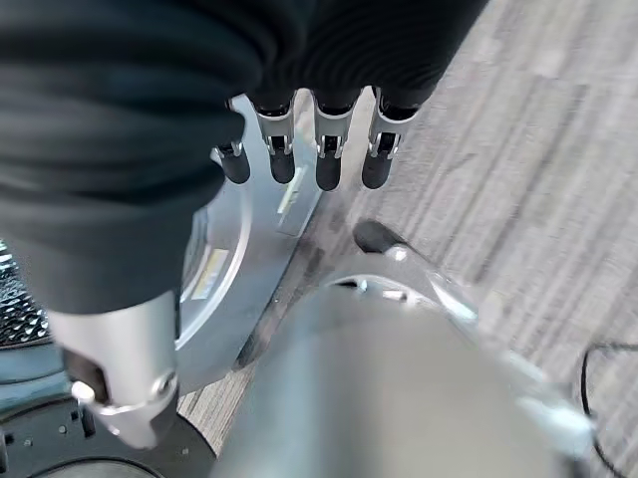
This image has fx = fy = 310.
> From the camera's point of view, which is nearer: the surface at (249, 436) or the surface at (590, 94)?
The surface at (249, 436)
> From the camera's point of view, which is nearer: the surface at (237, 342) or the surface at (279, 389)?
The surface at (279, 389)
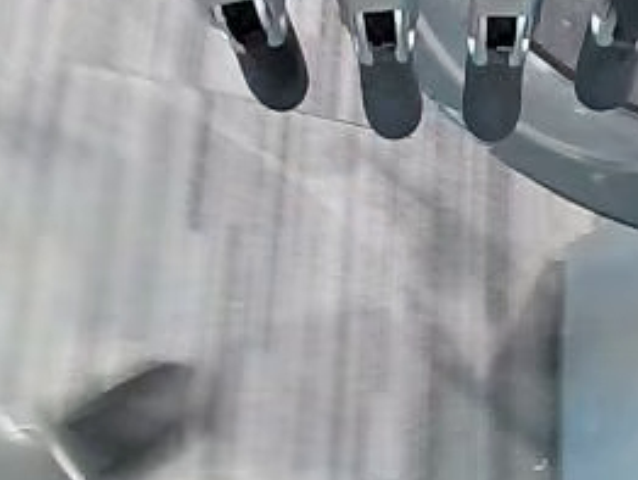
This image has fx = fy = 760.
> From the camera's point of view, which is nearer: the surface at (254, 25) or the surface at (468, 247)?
The surface at (254, 25)
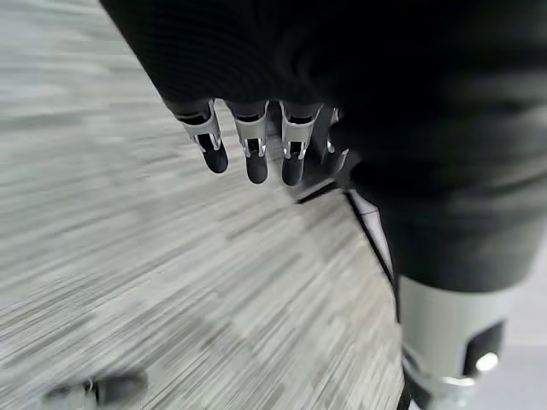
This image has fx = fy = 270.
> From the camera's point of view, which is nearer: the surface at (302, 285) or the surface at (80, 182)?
The surface at (80, 182)
